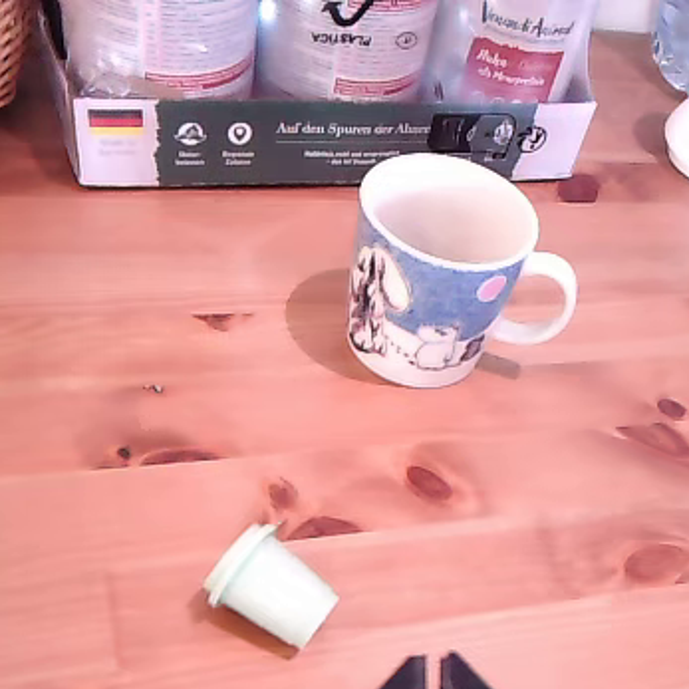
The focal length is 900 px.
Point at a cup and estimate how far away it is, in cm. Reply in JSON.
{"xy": [441, 269], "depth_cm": 38.1}
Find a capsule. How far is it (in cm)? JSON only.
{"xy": [271, 582], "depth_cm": 33.0}
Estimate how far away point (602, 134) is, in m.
0.635
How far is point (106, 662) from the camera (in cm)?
32.5
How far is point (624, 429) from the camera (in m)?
0.454
